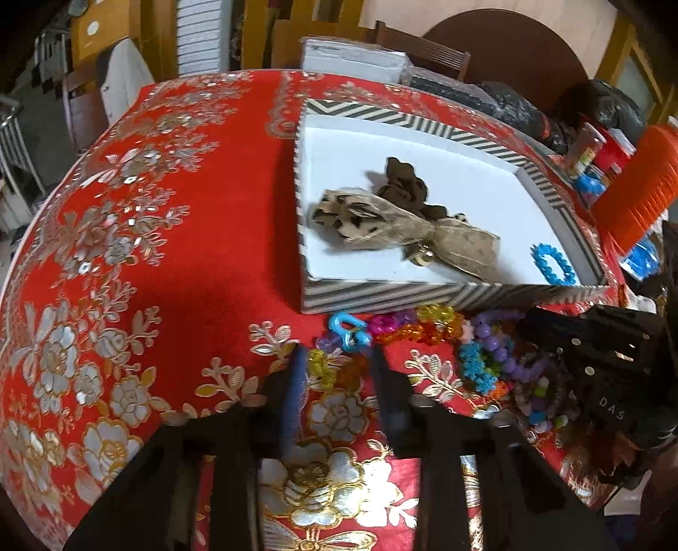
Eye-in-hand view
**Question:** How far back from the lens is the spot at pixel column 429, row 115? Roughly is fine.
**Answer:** around 37 cm

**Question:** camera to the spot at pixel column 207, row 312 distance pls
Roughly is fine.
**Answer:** around 13 cm

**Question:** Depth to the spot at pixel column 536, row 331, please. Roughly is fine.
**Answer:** around 14 cm

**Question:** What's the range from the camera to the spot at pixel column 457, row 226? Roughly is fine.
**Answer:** around 16 cm

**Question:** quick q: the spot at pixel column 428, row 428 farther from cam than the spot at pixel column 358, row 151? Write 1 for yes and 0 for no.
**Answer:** 0

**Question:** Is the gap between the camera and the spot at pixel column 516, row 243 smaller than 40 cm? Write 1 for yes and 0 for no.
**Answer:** 1

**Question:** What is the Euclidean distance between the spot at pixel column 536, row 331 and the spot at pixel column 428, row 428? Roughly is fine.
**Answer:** around 14 cm

